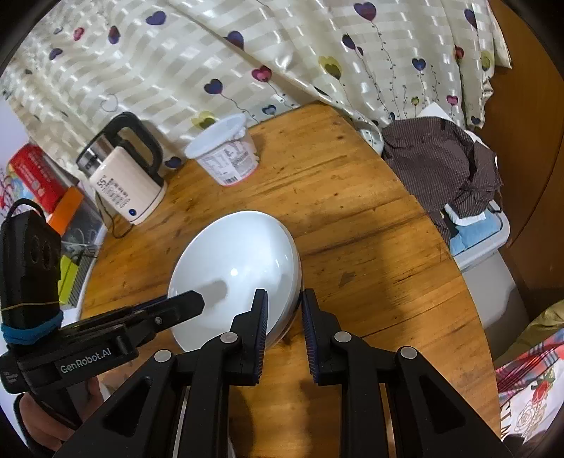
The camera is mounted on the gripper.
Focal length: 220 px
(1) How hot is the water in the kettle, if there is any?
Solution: Can't tell from the photo.
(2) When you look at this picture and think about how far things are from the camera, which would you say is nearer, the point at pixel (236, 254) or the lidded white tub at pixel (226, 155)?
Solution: the point at pixel (236, 254)
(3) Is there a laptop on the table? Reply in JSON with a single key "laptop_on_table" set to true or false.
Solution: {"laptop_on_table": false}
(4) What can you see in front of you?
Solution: A black gripper reaches toward a shiny white rounded object on a wooden table, with a kettle and a plastic tub near a heart-patterned curtain behind it.
